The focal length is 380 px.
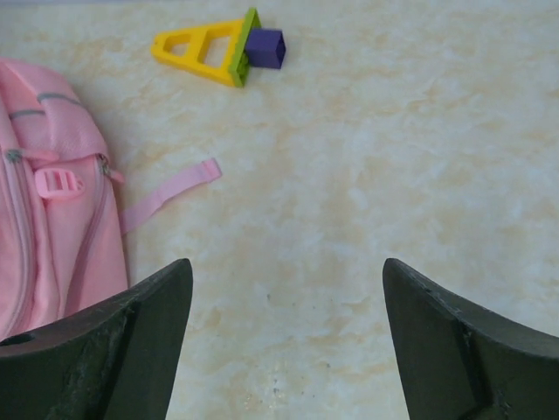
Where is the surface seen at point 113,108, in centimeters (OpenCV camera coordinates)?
(-21.0, -12.8, 48.8)

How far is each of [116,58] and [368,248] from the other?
1.380 feet

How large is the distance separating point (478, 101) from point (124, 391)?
43.1cm

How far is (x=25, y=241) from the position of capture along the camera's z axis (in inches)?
12.49

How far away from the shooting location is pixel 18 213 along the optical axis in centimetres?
32.7

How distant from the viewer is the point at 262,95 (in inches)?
17.86

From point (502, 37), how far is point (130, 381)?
504mm

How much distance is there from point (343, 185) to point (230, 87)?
7.61 inches

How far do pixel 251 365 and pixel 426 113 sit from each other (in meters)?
0.317

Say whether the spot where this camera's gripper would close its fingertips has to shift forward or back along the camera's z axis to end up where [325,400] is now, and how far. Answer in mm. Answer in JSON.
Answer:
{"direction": "forward", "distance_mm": 177}

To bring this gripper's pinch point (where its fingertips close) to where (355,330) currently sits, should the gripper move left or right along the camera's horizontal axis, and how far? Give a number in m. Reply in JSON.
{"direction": "right", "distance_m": 0.066}

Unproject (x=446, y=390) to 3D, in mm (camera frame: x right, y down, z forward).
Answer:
(39, 42, 86)

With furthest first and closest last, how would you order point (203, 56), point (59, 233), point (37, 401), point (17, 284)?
point (203, 56) → point (59, 233) → point (17, 284) → point (37, 401)

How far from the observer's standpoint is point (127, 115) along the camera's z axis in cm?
48.0

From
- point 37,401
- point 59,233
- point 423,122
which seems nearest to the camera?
point 37,401

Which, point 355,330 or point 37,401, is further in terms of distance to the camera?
point 355,330

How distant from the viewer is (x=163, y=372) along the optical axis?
0.115 m

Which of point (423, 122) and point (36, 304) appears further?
point (423, 122)

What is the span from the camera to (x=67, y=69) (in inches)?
20.78

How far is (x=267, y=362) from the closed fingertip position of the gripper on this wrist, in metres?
0.230

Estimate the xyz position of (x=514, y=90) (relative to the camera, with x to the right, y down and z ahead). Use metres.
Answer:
(0.256, -0.130, 0.396)

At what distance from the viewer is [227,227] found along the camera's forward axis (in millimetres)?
401

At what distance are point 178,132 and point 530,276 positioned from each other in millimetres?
400

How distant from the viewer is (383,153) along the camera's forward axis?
398 mm

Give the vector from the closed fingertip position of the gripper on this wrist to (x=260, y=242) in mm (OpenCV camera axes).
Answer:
(-22, 12, 239)

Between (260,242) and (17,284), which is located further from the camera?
(260,242)

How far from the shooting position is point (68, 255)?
338 millimetres
